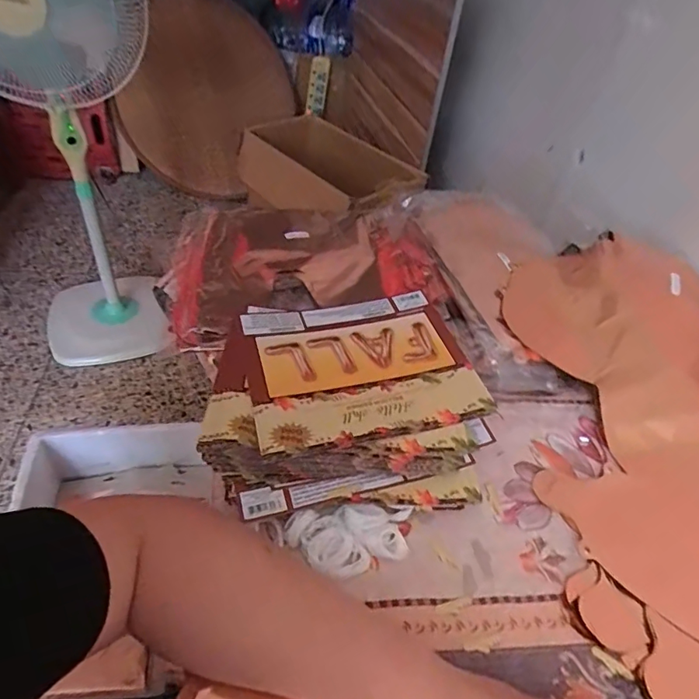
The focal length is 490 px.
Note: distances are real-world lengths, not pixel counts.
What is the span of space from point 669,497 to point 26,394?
1322 mm

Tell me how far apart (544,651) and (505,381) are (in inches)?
9.28

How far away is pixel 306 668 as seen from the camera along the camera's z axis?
291 mm

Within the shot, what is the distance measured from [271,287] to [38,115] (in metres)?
1.363

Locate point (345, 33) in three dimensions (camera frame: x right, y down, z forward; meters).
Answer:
(-0.016, -1.173, 1.834)

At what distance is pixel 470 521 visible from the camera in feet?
1.341

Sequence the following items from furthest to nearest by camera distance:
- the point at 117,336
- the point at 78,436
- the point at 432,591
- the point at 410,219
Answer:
1. the point at 117,336
2. the point at 78,436
3. the point at 410,219
4. the point at 432,591

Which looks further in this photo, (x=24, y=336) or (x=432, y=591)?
(x=24, y=336)

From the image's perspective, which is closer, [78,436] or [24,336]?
[78,436]

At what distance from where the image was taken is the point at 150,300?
1.464 m

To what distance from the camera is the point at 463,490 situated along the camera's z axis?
0.396 metres

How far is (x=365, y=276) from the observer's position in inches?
23.09

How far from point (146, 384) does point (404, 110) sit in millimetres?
975

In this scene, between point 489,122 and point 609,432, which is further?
point 489,122

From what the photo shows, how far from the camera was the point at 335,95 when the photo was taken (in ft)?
6.190

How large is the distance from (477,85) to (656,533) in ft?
3.831

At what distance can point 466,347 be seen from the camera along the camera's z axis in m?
0.512

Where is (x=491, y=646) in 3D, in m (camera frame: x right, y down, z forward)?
(0.098, 0.206, 0.342)

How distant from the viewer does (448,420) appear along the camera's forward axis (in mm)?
404

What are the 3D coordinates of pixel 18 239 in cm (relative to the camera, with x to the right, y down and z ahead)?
(-109.8, -36.4, 163.5)

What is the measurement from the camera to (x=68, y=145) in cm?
107.8

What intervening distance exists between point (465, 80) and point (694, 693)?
1283 mm

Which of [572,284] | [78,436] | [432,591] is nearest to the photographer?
[432,591]
